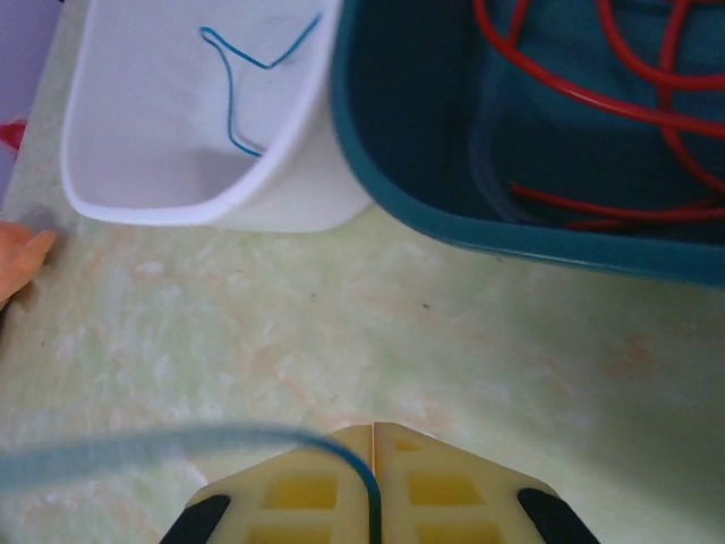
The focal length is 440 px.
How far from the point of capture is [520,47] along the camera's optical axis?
149 millimetres

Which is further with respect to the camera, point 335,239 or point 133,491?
point 133,491

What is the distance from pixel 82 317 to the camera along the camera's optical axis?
0.30 metres

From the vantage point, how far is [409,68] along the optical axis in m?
0.13

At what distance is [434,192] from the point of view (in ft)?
0.40

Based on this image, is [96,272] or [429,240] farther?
[96,272]

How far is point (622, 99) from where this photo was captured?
0.13 meters

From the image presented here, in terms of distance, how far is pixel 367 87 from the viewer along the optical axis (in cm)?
11.2

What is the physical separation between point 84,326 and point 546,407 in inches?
11.75

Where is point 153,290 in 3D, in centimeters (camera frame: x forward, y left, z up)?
(25.8, 12.5, -1.0)

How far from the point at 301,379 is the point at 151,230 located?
0.503 feet

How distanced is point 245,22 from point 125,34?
6.3 centimetres

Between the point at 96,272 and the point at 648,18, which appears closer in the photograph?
the point at 648,18

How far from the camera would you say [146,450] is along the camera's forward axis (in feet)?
0.78

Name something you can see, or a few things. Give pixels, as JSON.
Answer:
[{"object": "blue cable", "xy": [369, 487]}]

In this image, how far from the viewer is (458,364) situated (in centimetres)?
14.8

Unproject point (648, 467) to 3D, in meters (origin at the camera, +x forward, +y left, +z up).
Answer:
(0.114, -0.074, -0.051)

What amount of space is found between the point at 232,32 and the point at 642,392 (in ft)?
0.85
